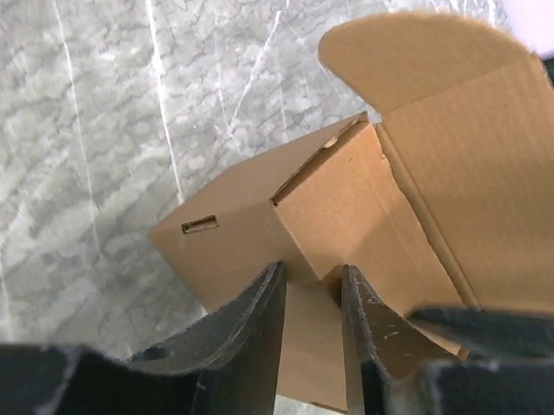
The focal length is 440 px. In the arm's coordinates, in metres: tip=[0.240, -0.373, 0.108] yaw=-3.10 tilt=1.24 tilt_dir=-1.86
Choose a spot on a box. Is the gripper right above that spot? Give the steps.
Box: at (458, 201)
Spot straight below the gripper: (312, 274)
Error right in the picture ≈ 0.051 m
Error up in the picture ≈ 0.031 m
Picture right, in the arm's axes = (cos(yaw), sin(yaw)) = (cos(-3.10), sin(-3.10)) = (-0.999, -0.042)
Picture up, in the arm's axes = (-sin(yaw), cos(yaw)) = (0.042, -0.999)
Move = error right × picture right + error up × picture up = 0.051 × (-0.999, -0.042) + 0.031 × (0.042, -0.999) = (-0.050, -0.033) m
New position = tip + move = (0.240, -0.373) + (-0.050, -0.033) = (0.190, -0.406) m
Distance to move = √((-0.050)² + (-0.033)²) = 0.060 m
Lined up (within 0.02 m)? 0.060 ≥ 0.02, so no
